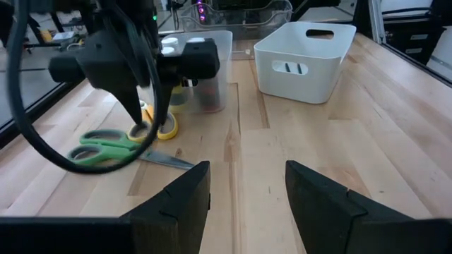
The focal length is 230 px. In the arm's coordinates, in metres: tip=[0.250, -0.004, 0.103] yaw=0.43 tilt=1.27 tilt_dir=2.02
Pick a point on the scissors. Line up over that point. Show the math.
Scissors: at (107, 144)
Where the gripper would land: below the picture
Error right in the picture ~ -0.190 m
Error up in the picture ~ 0.167 m
Picture right, in the arm's axes = (cos(yaw), sin(yaw)) = (cos(0.43), sin(0.43)) = (0.909, 0.417)
Picture up, in the arm's axes = (-sin(yaw), cos(yaw)) = (-0.417, 0.909)
Move = error right * picture right + error up * picture up = -0.190 * (0.909, 0.417) + 0.167 * (-0.417, 0.909) = (-0.242, 0.073) m
New position = tip + move = (0.250, -0.004) + (-0.242, 0.073) = (0.008, 0.069) m
Distance to move = sqrt((-0.242)**2 + 0.073**2) = 0.253 m
Lined up to begin with (within 0.02 m)? 0.253 >= 0.02, so no
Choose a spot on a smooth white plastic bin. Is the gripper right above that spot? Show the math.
Smooth white plastic bin: at (275, 60)
Where the gripper would land: below the picture
Error right in the picture ~ 0.061 m
Error up in the picture ~ 0.274 m
Picture right, in the arm's axes = (cos(yaw), sin(yaw)) = (cos(0.43), sin(0.43)) = (0.909, 0.417)
Picture up, in the arm's axes = (-sin(yaw), cos(yaw)) = (-0.417, 0.909)
Move = error right * picture right + error up * picture up = 0.061 * (0.909, 0.417) + 0.274 * (-0.417, 0.909) = (-0.059, 0.275) m
New position = tip + move = (0.250, -0.004) + (-0.059, 0.275) = (0.191, 0.271) m
Distance to move = sqrt((-0.059)**2 + 0.275**2) = 0.281 m
Lined up (within 0.02 m)? 0.281 >= 0.02, so no
